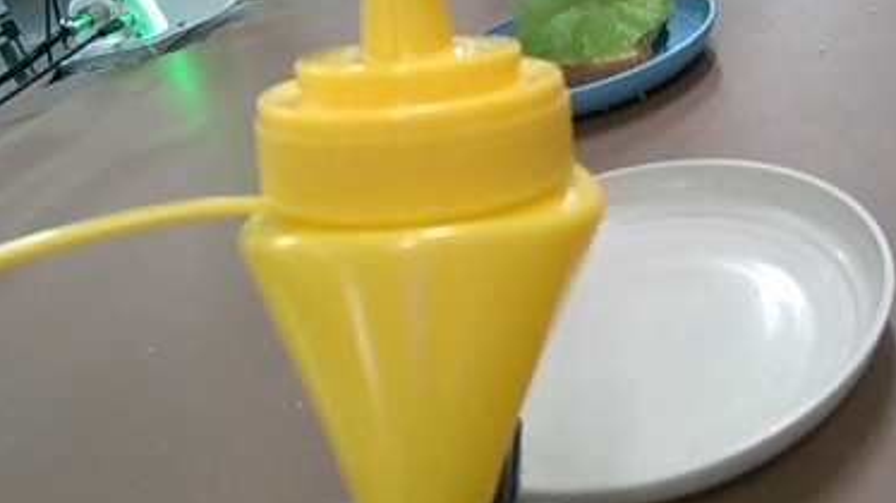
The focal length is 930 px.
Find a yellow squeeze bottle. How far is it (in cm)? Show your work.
Position in the image: (418, 243)
Endpoints: (265, 215), (556, 303)
Span in the image = √((556 - 265)² + (303 - 215)²) = 304 px
Physical span ≈ 3.5 cm
Depth = focal length · physical span / span in the image = 930 · 3.5 / 304 = 10.7 cm
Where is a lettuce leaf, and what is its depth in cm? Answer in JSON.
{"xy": [588, 10], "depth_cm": 63.4}
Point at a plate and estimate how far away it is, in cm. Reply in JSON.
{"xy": [719, 322], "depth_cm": 35.5}
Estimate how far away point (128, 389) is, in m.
0.441
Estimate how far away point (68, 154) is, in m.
0.818
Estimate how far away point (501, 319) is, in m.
0.104
